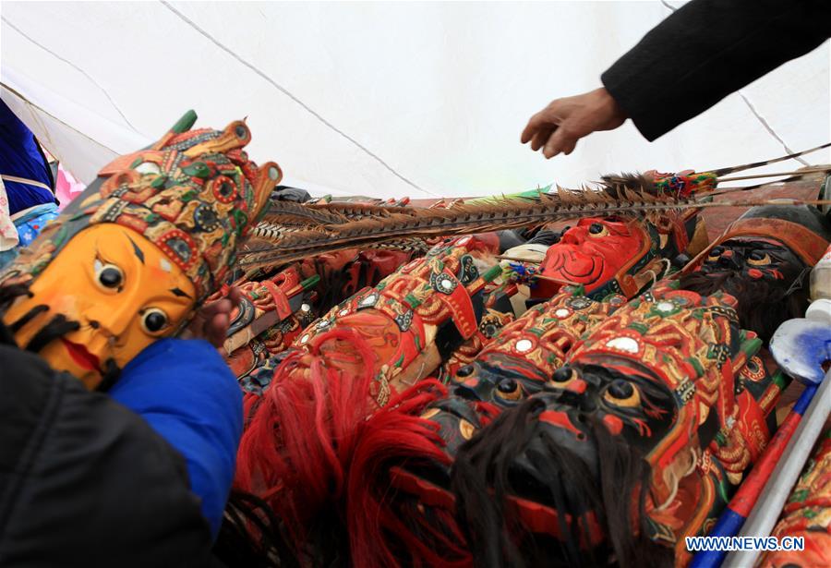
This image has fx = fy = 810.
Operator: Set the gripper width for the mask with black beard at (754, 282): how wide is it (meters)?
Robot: about 0.20m
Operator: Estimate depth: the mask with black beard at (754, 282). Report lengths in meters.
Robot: about 1.43m
